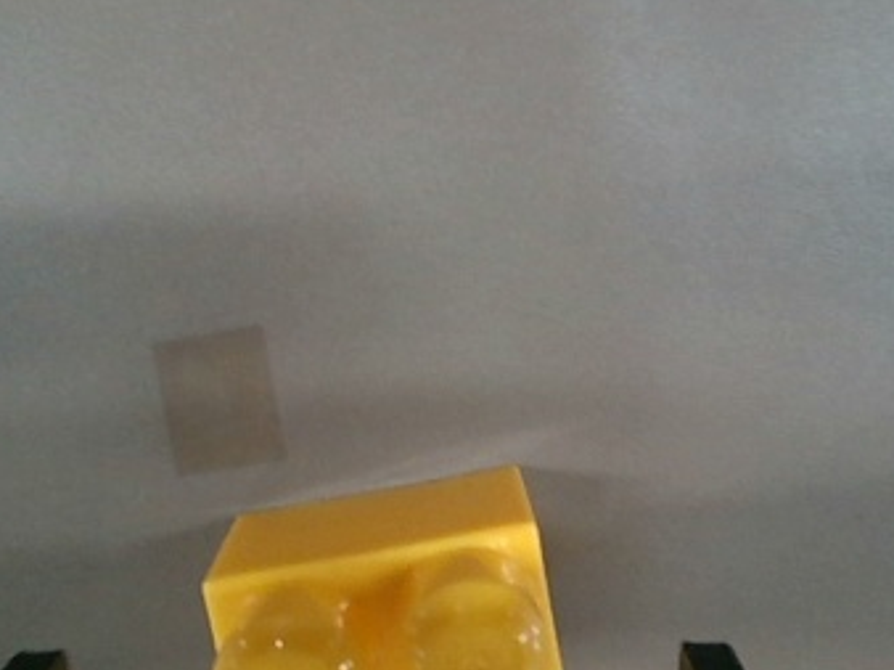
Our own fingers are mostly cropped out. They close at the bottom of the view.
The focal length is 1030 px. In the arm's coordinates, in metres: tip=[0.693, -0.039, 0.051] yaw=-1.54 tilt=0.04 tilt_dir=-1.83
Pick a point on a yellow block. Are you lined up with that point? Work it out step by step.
Yellow block: pixel (363, 605)
Where the gripper would land: (384, 597)
Gap right in the image ≈ -0.003 m
Gap up in the image ≈ -0.002 m
Image right, in the arm's axes = (cos(yaw), sin(yaw)) = (cos(-1.54), sin(-1.54)) = (0.031, -1.000)
Image up, in the arm's axes = (-sin(yaw), cos(yaw)) = (1.000, 0.031)
Move = gap right × image right + gap up × image up = -0.003 × (0.031, -1.000) + (-0.002) × (1.000, 0.031) = (-0.002, 0.003) m
Target = tip + move = (0.693, -0.039) + (-0.002, 0.003) = (0.691, -0.036) m
Length of the move = √((-0.002)² + 0.003²) = 0.004 m
Lined up (within 0.02 m)? 0.004 < 0.02, so yes
